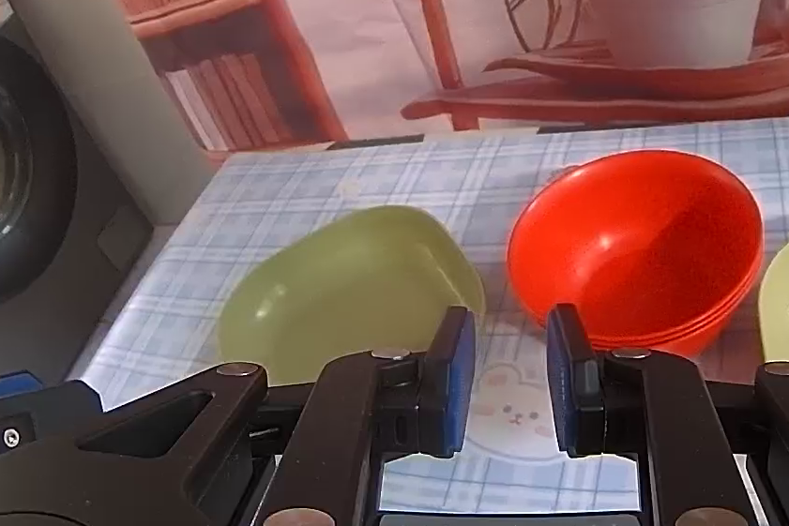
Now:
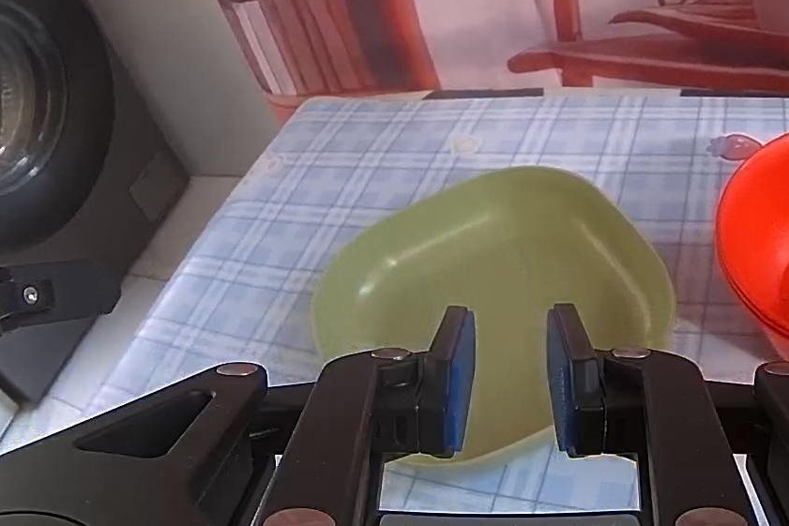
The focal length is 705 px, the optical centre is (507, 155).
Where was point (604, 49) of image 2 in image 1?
[484, 93]
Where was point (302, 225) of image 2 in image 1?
[221, 264]
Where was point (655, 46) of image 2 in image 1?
[527, 88]
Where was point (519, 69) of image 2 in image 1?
[412, 117]
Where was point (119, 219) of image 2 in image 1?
[89, 270]
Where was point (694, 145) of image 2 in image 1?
[537, 177]
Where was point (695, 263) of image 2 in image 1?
hidden
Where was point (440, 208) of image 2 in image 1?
[318, 244]
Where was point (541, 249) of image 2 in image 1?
[398, 273]
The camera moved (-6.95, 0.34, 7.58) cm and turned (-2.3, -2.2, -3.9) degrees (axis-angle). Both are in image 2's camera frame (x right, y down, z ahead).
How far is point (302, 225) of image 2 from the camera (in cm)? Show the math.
Match in image 1: (221, 264)
Lens distortion: too large to triangulate
Depth ≈ 41.6 cm
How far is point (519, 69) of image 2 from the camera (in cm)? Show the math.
Match in image 1: (412, 117)
Lens distortion: small
With the camera's turn undone = (412, 117) rotated by (2.3, 2.2, 3.9) degrees = (443, 83)
Disparity in x = 443 - 519 = -76 px
Pixels from centre = 443 - 507 = -64 px
Depth = (focal length × move right - pixels from centre × move ahead) / disparity = (705 × (-6.95) - (-64) × 7.58) / (-76) = (-4899.75 - (-485.12)) / (-76) = -4414.63 / (-76) = 58.1 cm
